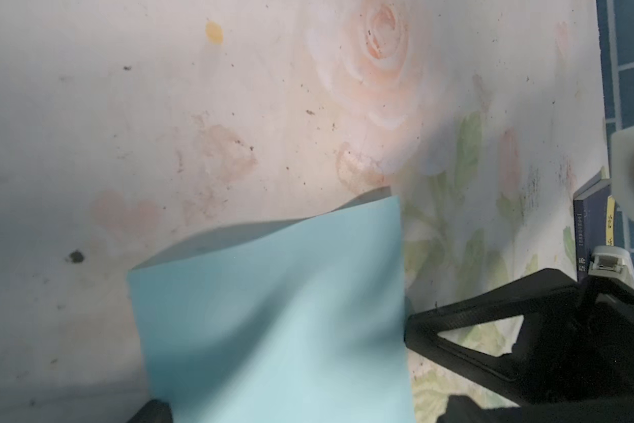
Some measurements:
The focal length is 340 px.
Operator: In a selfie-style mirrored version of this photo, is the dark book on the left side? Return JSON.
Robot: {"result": "yes"}
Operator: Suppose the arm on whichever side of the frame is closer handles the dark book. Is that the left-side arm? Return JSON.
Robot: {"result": "no"}
